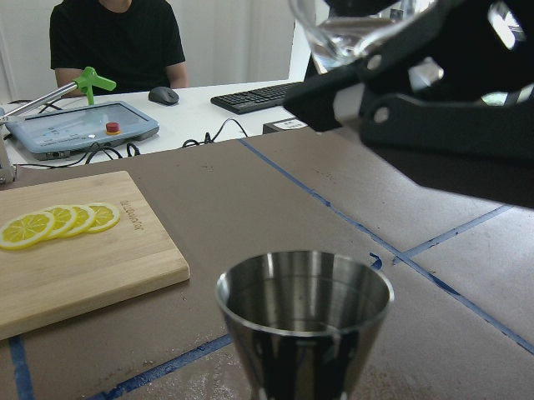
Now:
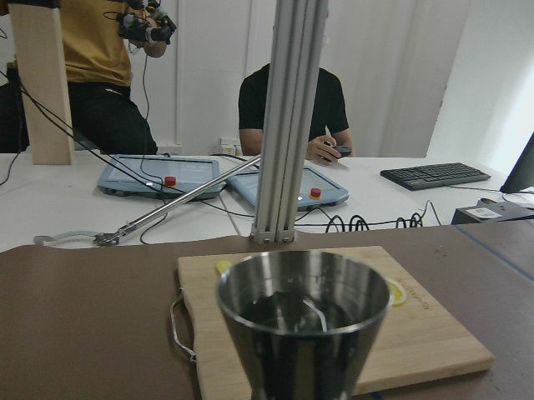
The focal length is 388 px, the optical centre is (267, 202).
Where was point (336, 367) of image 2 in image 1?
on the gripper
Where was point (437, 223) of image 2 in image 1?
hidden
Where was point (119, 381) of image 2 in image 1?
out of view
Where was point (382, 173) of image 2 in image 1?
[212, 100]
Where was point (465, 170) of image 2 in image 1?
hidden
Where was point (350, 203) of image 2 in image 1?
[163, 135]
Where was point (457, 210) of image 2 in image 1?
[265, 125]
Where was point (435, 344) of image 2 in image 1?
[122, 265]
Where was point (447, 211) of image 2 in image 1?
hidden
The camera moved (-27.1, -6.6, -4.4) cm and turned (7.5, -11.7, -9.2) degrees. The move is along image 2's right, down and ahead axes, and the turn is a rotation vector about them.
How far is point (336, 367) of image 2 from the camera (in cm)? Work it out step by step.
Same point in image 1: it moves with the camera, so can't triangulate
Estimated depth ≈ 9.9 cm
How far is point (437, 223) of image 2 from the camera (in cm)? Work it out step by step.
Same point in image 1: hidden, so can't triangulate
Estimated depth ≈ 103.5 cm
